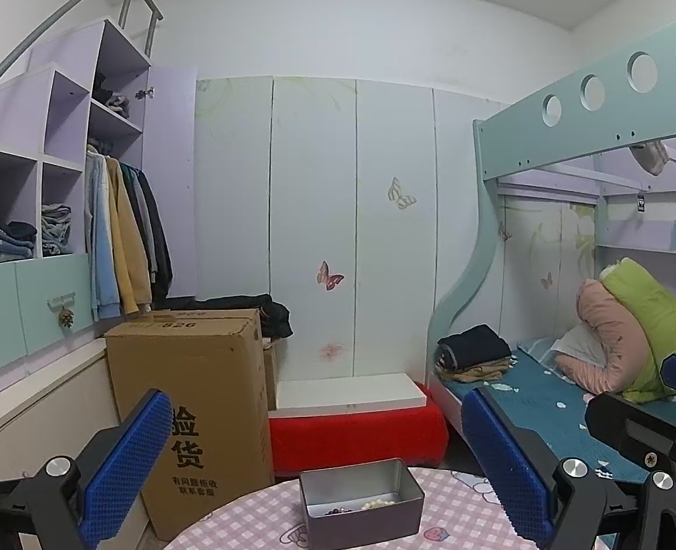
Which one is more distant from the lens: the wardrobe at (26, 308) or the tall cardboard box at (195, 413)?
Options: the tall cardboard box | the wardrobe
the tall cardboard box
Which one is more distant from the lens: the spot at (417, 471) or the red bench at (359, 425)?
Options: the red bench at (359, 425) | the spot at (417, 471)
the red bench at (359, 425)
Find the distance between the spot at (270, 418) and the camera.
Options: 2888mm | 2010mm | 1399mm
1399mm
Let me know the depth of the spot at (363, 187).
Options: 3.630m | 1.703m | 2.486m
1.703m
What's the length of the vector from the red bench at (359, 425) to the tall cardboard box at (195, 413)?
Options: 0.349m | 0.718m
0.718m
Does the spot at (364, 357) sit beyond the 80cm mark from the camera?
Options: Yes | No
Yes
